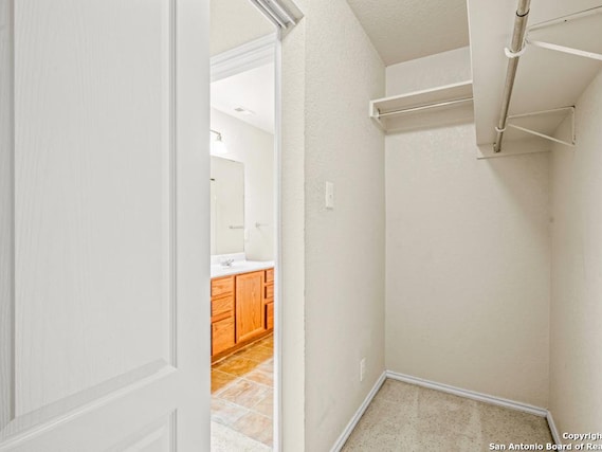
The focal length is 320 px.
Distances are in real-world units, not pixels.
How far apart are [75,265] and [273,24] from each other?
1346 mm

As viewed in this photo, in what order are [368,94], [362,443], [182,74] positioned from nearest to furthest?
[182,74], [362,443], [368,94]

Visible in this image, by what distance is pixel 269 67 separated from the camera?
2.51 metres

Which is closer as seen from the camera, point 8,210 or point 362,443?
point 8,210

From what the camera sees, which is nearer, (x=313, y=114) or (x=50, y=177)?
(x=50, y=177)

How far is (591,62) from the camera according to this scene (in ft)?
3.53

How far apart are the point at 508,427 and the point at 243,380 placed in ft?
5.85

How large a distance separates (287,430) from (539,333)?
1711 mm

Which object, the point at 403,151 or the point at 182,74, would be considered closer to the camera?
the point at 182,74

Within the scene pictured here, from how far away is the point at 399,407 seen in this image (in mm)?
2093

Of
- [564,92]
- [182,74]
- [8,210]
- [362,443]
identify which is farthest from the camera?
[362,443]

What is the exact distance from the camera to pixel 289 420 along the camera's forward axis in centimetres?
143

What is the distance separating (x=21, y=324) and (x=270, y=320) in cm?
318

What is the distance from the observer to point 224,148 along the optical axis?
3602mm

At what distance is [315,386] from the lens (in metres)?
1.48

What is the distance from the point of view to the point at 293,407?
1.42 meters

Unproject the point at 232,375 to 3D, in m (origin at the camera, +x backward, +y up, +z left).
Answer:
(-2.59, -1.23, 0.57)

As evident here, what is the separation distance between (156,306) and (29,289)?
0.83ft

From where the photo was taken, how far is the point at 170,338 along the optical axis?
768 millimetres

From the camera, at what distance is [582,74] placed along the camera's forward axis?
1.15 metres

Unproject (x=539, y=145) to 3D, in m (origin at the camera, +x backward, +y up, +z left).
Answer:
(-1.97, 0.49, -1.46)

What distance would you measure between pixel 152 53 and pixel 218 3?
1176 mm

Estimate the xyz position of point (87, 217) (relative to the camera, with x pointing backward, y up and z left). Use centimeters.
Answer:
(-60, 2, 41)
